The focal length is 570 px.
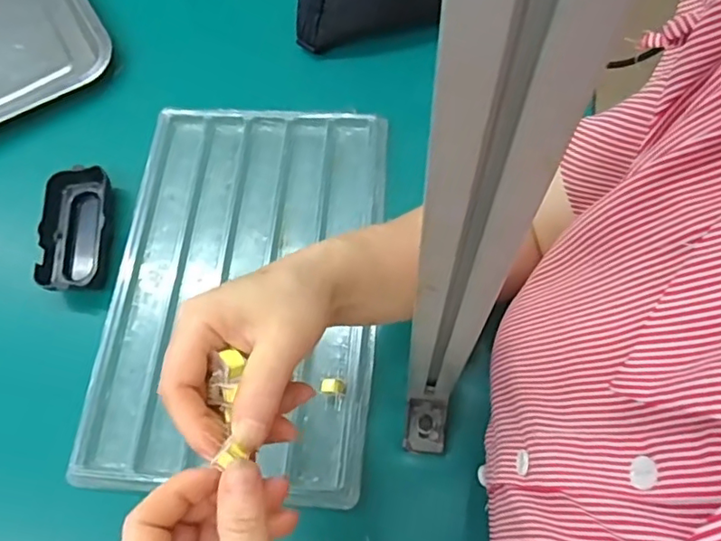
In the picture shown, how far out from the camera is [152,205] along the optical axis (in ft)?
1.649

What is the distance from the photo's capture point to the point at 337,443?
0.408 metres

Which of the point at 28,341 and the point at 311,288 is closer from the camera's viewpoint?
the point at 311,288

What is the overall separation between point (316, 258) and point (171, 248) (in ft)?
0.739

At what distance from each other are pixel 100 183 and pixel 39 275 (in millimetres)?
96

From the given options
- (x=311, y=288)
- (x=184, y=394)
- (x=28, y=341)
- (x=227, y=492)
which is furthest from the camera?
(x=28, y=341)

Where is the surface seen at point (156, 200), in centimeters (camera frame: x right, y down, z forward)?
(-18.0, -6.1, 50.4)

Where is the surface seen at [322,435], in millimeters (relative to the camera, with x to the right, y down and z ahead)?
(-28, 120, 416)

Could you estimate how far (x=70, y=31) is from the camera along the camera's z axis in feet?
1.886

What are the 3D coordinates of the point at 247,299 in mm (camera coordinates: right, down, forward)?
(-54, 14, 276)

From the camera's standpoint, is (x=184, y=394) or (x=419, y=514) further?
(x=419, y=514)

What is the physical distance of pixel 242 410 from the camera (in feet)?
0.830

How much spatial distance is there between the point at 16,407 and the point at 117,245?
17.8 centimetres

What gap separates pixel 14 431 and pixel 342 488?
1.045 feet

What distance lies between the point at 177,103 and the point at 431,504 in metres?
0.470

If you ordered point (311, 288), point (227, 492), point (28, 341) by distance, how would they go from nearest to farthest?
point (227, 492), point (311, 288), point (28, 341)

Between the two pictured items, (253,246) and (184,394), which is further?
(253,246)

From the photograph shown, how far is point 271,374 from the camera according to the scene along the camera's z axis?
25.8cm

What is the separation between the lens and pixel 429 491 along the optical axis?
410mm

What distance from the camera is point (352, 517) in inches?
15.39

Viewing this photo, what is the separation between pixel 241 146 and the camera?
0.516 metres

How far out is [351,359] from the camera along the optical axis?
42.8 centimetres

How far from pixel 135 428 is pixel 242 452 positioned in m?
0.214
